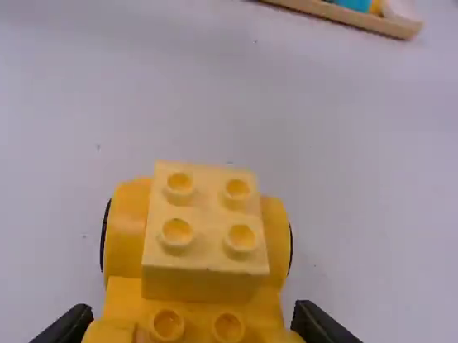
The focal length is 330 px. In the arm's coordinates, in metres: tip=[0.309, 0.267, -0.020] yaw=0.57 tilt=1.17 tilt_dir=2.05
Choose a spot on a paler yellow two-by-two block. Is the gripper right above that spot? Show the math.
Paler yellow two-by-two block: at (206, 279)
Spot straight below the gripper: (196, 321)
Gap right in the picture ≈ -0.001 m
Gap up in the picture ≈ 0.004 m
Picture right, in the arm's axes = (cos(yaw), sin(yaw)) = (cos(0.57), sin(0.57)) = (0.842, 0.540)
Picture up, in the arm's axes = (-sin(yaw), cos(yaw)) = (-0.540, 0.842)
Move = gap right · picture right + gap up · picture up = -0.001 · (0.842, 0.540) + 0.004 · (-0.540, 0.842) = (-0.003, 0.003) m
Goal = tip + move = (0.309, 0.267) + (-0.003, 0.003) = (0.306, 0.270) m
Length of the move = √((-0.003)² + 0.003²) = 0.004 m
Lined up (within 0.02 m)? 0.004 < 0.02, so yes
